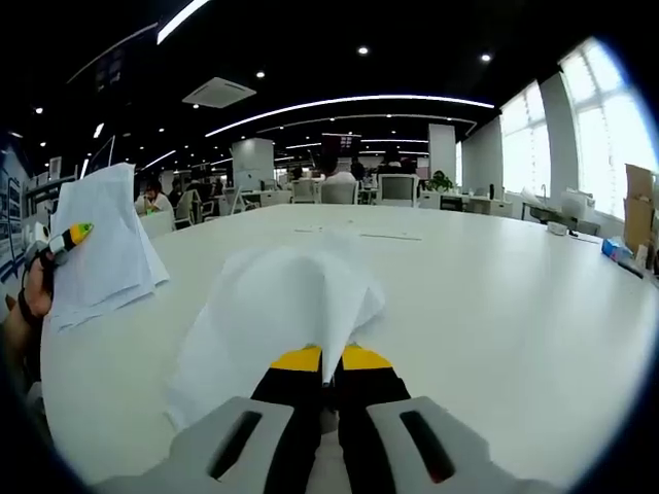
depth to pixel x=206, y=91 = 2.18 meters
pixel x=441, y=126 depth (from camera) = 4.53 meters
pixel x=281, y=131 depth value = 5.11 meters
